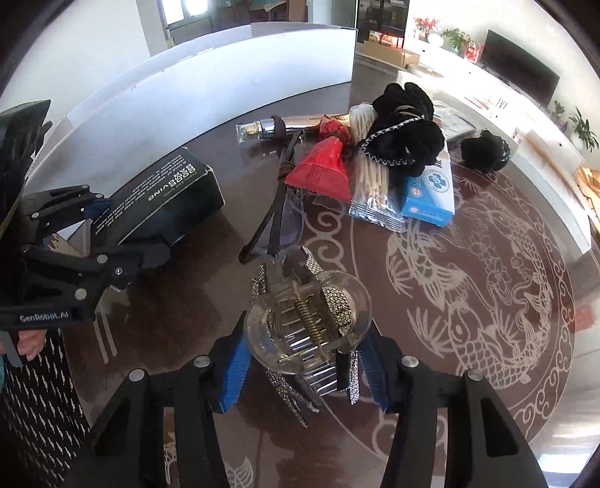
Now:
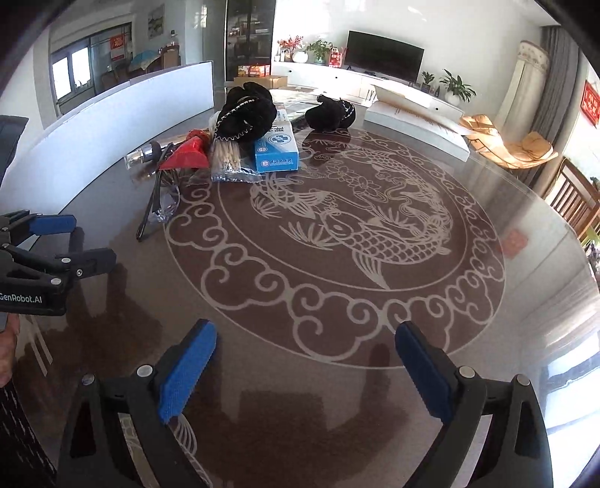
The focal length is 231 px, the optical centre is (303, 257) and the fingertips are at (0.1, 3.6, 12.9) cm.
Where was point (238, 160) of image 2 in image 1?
[385, 197]
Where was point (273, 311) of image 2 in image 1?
[366, 406]
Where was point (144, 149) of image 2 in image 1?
[264, 124]
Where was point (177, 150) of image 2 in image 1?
[311, 155]
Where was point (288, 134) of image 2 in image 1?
[446, 177]
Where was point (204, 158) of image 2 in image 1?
[345, 181]
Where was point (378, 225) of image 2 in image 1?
[492, 336]
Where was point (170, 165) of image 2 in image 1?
[301, 182]
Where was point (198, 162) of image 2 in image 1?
[338, 187]
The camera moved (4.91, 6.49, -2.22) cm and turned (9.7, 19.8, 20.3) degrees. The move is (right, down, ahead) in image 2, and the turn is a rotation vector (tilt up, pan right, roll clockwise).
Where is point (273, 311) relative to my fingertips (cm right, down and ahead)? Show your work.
Same point in image 1: (366, 406)
Lens distortion: too large to triangulate
Estimated depth ≈ 13.1 cm
Right of the camera = (x - centre x) · depth / focal length = (273 - 303) · 13.1 / 231 = -1.7 cm
Down from the camera = (y - centre y) · depth / focal length = (311 - 257) · 13.1 / 231 = 3.1 cm
From the fingertips = (right, down, depth) - fingertips = (-1.7, 3.1, 13.1) - (0.1, 3.6, 12.9) = (-1.8, -0.5, 0.2) cm
Between the fingers? yes
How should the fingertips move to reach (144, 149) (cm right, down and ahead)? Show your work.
Same point in image 1: (264, 124)
Lens distortion: too large to triangulate
Estimated depth ≈ 20.7 cm
Right of the camera ≈ -19.1 cm
Down from the camera ≈ -12.9 cm
From the fingertips = (right, down, depth) - fingertips = (-19.1, -12.9, 20.7) - (0.1, 3.6, 12.9) = (-19.2, -16.5, 7.8) cm
Between the fingers? no
